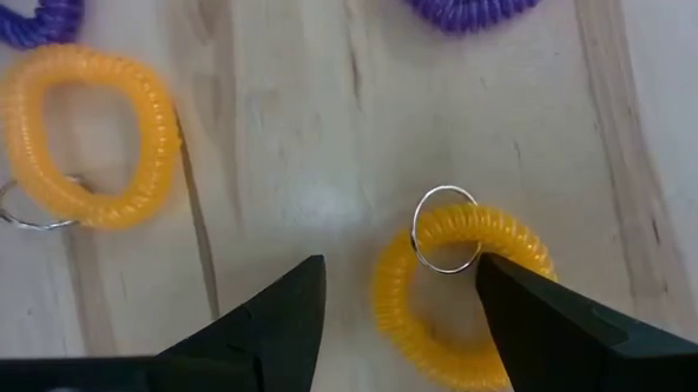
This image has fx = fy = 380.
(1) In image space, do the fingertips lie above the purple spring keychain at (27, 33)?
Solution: No
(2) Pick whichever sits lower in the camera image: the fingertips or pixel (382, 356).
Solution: Pixel (382, 356)
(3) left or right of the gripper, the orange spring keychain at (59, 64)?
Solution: Left
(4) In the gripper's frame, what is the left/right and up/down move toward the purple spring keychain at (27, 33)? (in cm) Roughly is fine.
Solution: Left 10 cm and up 6 cm
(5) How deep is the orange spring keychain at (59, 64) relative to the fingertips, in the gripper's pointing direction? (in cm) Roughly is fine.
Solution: Approximately 1 cm
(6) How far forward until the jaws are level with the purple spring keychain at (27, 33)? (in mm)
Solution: Approximately 15 mm
